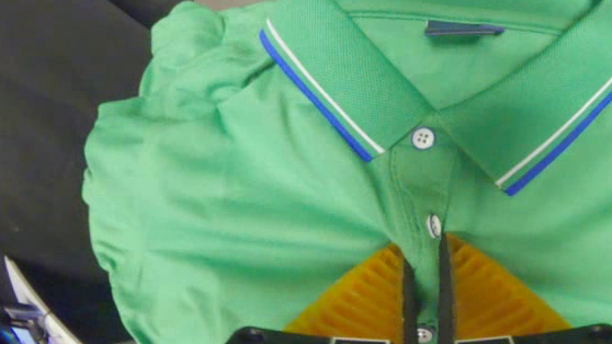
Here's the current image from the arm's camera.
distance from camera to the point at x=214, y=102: 193 millimeters
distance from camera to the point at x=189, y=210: 176 millimeters
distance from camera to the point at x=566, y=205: 118 millimeters
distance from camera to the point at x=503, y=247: 127 millimeters
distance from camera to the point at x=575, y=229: 114 millimeters
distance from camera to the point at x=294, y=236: 158 millimeters
